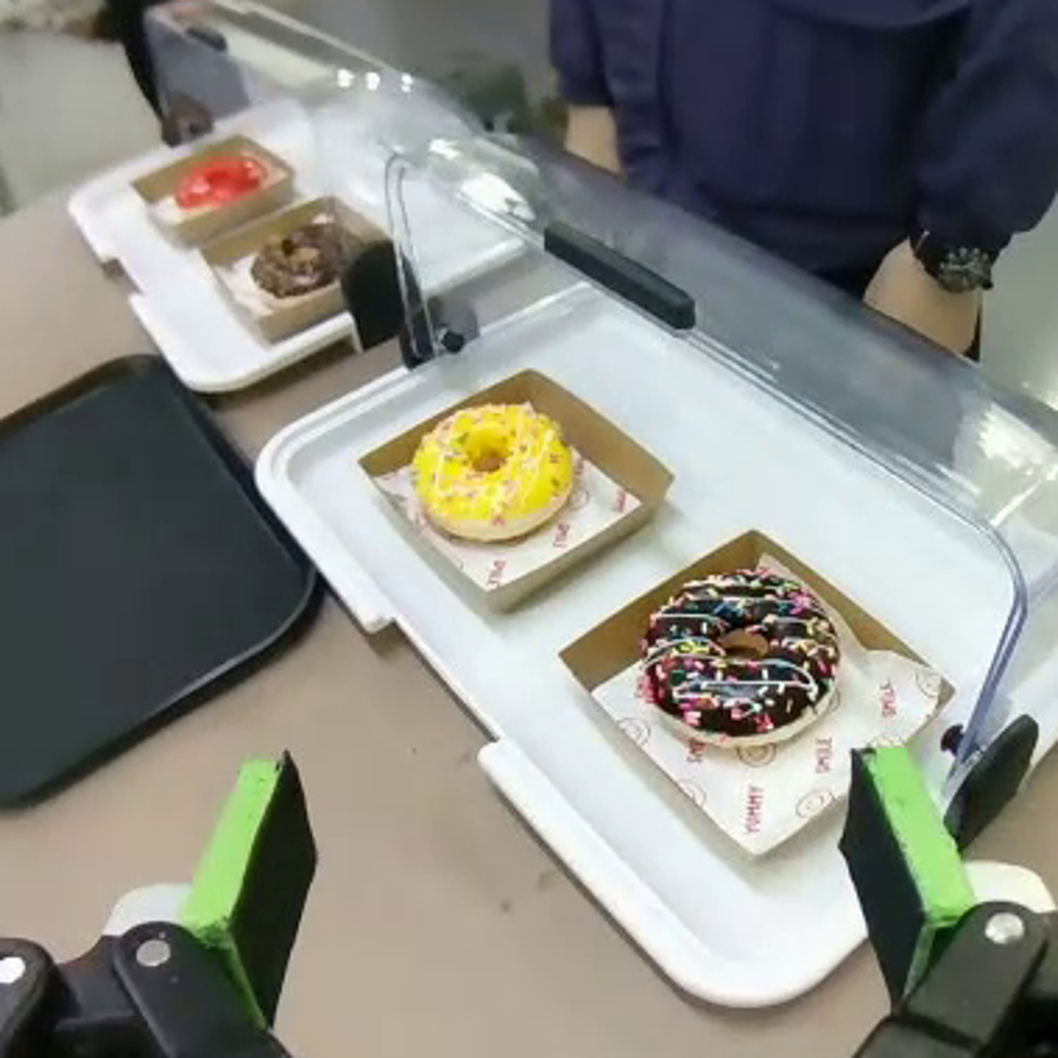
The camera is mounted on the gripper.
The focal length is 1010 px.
How wide does the hand have to open to take the sprinkled donut near [741, 651] in mm? Roughly is fine. Say it as you would aloud.
Ninety millimetres
What does the yellow donut near [492, 470] measure across in mm? Roughly is fine. Say it as you would aloud.
Ninety-one millimetres
Range to the yellow donut near [492, 470] in mm? Roughly is fine. Say it as you would aloud.
Five hundred seventy-seven millimetres
